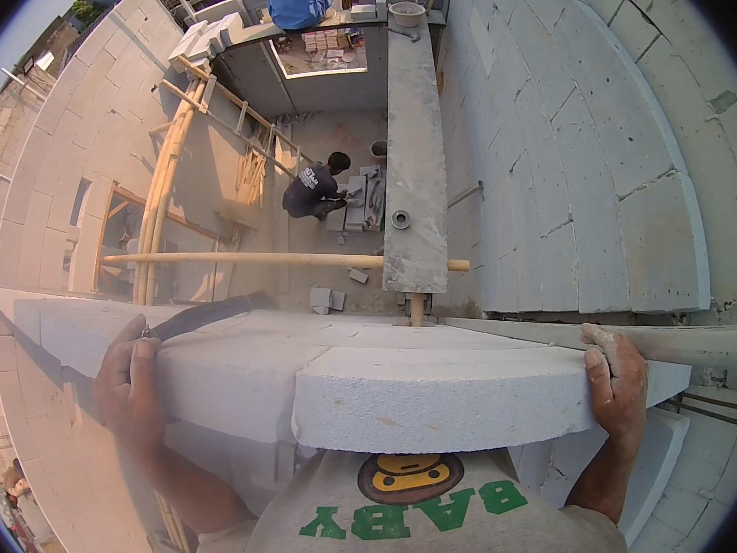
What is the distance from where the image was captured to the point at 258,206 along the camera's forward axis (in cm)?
363.4

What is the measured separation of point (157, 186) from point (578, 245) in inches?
97.76

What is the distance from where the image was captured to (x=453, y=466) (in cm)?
23.4

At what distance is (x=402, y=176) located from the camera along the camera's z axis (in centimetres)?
138.3

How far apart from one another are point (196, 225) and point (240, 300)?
3164mm

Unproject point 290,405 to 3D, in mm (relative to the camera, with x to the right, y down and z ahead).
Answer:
(-69, 115, 227)

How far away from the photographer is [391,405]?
224mm

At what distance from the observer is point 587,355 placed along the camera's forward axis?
21.3 centimetres

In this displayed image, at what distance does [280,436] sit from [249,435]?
1.28 inches

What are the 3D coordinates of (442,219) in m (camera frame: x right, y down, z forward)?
(0.359, -0.279, 1.334)

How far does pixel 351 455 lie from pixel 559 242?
809 millimetres

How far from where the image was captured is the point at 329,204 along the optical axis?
2767 millimetres

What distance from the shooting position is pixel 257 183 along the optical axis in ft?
11.997

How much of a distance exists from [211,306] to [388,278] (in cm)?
97.6

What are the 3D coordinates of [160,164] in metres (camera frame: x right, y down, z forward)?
(-1.631, -0.895, 1.658)

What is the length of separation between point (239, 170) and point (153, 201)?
2166 mm

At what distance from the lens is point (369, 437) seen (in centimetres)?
22.2

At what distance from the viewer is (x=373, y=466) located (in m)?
0.255
